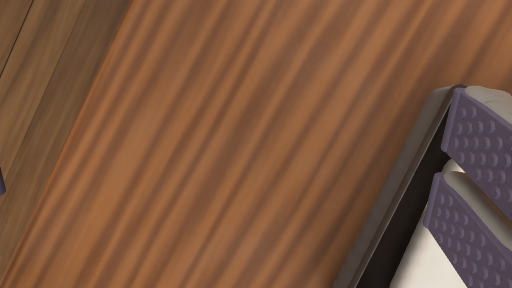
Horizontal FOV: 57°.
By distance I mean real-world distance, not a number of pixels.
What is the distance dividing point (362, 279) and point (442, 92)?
0.118m

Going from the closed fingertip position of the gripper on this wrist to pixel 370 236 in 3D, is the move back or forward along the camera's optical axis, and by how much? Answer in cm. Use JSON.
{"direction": "forward", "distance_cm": 11.0}

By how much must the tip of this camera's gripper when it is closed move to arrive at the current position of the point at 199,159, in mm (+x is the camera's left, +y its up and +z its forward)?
(27, -5, 161)

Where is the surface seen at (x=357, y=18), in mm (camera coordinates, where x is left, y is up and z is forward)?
(-59, 73, 271)

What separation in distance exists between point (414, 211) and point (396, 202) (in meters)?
0.046

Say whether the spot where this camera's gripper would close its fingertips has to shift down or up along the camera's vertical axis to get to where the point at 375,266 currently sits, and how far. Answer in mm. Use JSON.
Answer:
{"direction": "down", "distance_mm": 68}

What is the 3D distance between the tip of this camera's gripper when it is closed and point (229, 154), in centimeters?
15.8

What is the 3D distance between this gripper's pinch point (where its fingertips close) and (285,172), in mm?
156

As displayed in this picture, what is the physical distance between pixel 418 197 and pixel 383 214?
0.046m

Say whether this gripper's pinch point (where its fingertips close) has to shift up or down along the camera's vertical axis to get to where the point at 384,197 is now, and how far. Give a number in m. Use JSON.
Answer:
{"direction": "down", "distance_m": 0.024}

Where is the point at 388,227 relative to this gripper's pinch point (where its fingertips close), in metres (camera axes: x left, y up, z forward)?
(-0.086, -0.044, 0.142)

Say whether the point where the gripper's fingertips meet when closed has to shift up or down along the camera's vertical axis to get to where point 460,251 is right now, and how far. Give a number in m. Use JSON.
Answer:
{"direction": "down", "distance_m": 0.024}

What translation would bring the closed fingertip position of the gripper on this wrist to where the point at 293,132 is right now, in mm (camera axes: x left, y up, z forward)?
(-31, 11, 151)

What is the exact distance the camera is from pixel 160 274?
11.84 inches

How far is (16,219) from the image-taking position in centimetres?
115.1

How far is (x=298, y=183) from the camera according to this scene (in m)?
0.283

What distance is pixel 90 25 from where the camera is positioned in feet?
3.567

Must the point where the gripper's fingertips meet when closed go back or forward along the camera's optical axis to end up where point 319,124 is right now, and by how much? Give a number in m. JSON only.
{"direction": "forward", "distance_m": 0.148}

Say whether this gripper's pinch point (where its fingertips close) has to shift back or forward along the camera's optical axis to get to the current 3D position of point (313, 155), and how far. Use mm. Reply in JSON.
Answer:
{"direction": "forward", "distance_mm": 150}

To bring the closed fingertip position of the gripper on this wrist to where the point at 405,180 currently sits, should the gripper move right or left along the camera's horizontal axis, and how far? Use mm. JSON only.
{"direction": "right", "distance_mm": 82}
